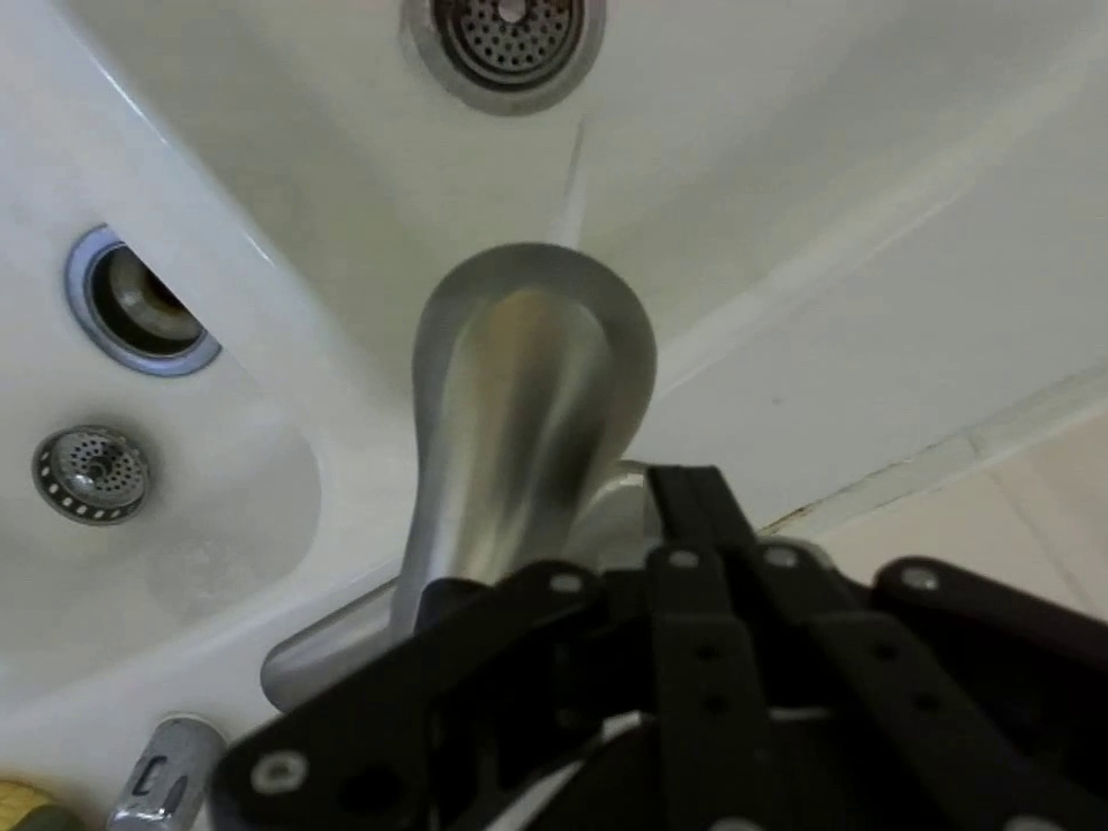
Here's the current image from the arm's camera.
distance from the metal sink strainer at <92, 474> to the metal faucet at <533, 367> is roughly 58.8cm
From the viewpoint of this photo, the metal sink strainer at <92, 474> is 65.2cm away.
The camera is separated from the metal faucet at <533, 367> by 17.6cm.
